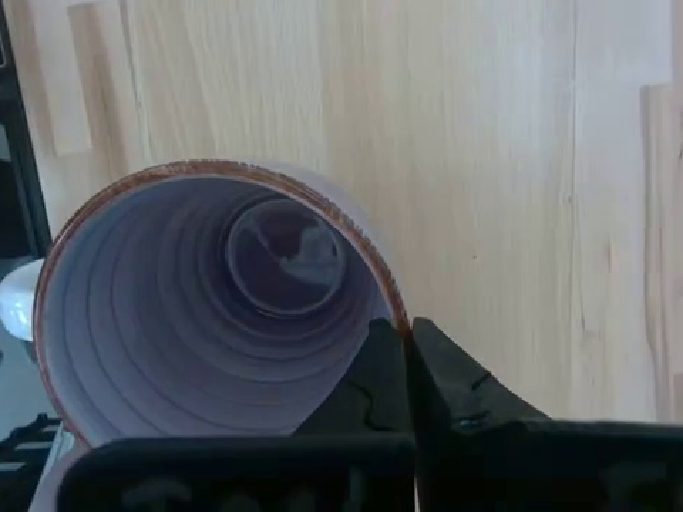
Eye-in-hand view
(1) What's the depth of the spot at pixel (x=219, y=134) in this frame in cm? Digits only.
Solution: 36.4
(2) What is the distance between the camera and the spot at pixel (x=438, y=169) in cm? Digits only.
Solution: 34.6
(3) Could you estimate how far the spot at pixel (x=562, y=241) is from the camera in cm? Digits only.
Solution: 34.2
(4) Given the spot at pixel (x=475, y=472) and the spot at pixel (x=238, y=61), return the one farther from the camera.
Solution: spot at pixel (x=238, y=61)
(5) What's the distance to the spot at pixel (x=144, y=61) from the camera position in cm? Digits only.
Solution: 36.3
